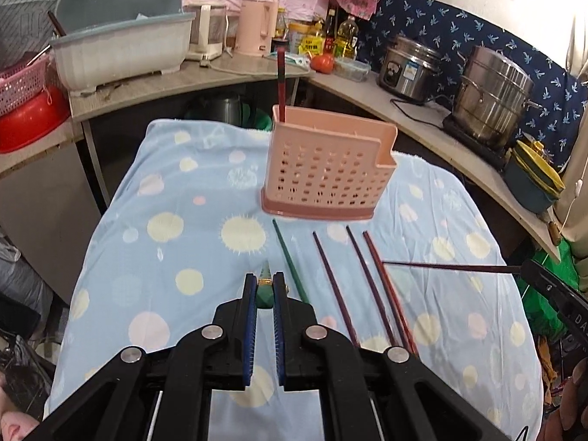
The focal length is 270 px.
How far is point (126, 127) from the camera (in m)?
0.838
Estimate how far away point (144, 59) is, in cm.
56.9
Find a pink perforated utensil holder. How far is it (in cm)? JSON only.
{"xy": [329, 166], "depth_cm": 33.2}
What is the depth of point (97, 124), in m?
0.592
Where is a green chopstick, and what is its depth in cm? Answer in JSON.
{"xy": [289, 259], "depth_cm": 33.5}
